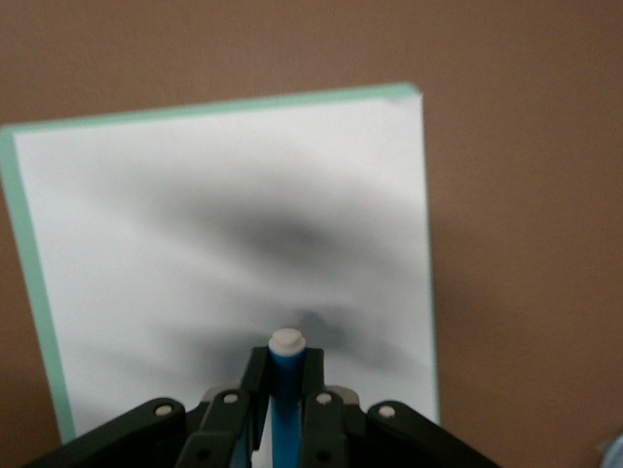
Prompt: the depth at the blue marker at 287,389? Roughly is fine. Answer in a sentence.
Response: Relative to the camera, the blue marker at 287,389 sits at a depth of 0.16 m.

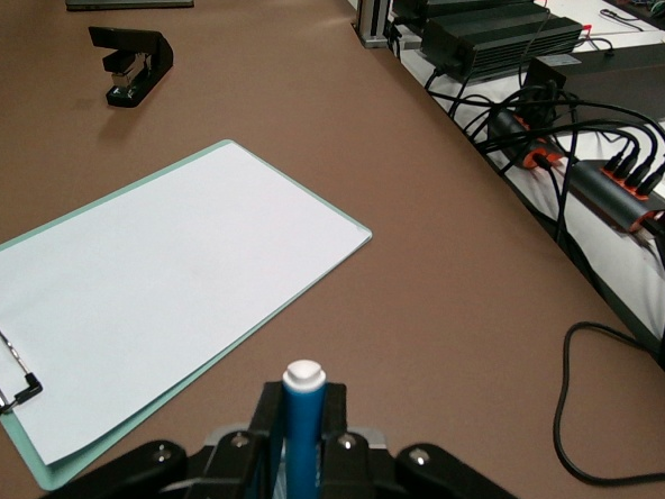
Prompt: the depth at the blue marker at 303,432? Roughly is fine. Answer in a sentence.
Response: Relative to the camera, the blue marker at 303,432 sits at a depth of 0.14 m.

